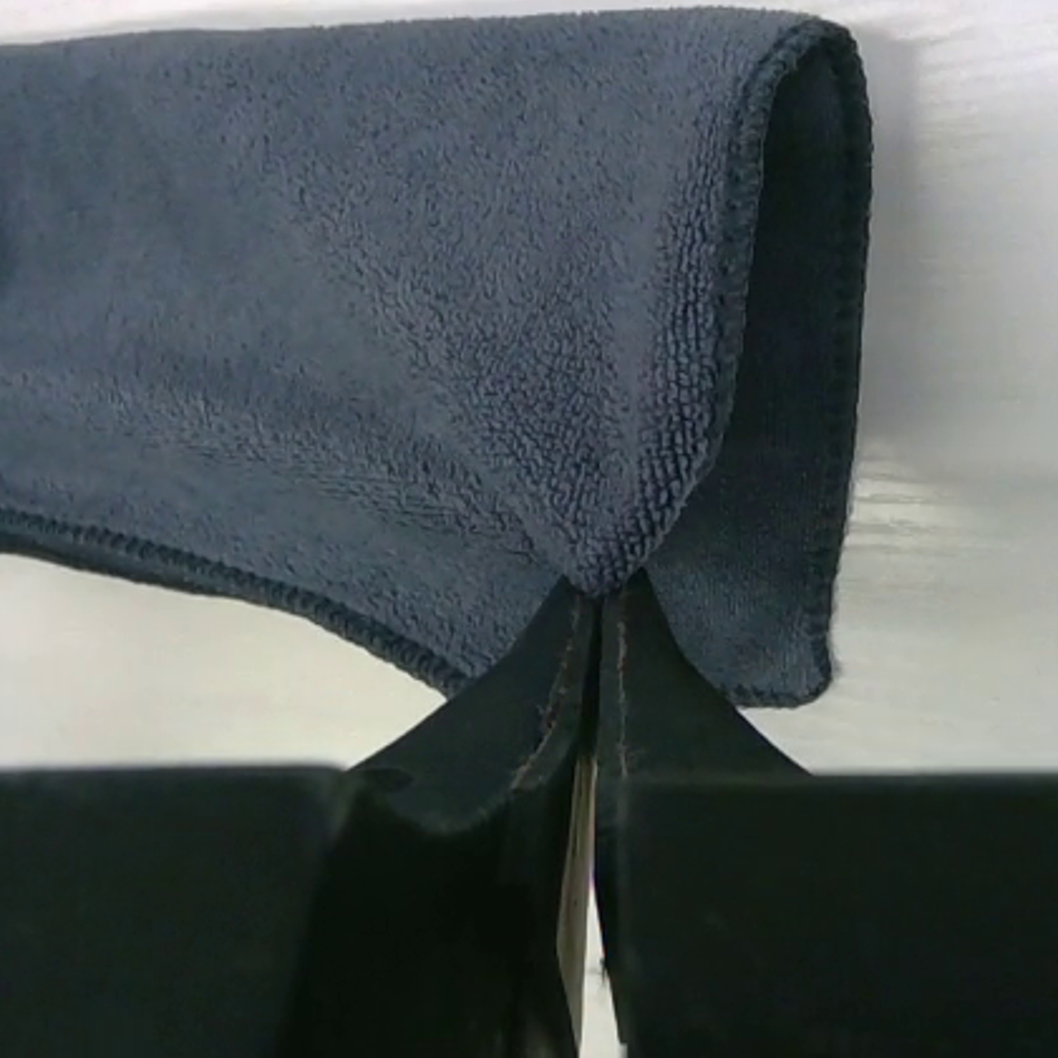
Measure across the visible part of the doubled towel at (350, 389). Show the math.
True size ≈ 12.1 cm
Opposite edges: (350, 28), (350, 638)
Size in pixels = 638 − 28 = 610 px
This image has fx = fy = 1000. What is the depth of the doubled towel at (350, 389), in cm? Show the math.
Depth = focal length × true size ÷ size in pixels = 1000 × 12.1 ÷ 610 = 19.8 cm
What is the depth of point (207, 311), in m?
0.22
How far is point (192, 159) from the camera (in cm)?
21.5
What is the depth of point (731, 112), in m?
0.14
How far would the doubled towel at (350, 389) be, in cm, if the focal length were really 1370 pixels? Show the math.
Depth = focal length × true size ÷ size in pixels = 1370 × 12.1 ÷ 610 = 27.2 cm
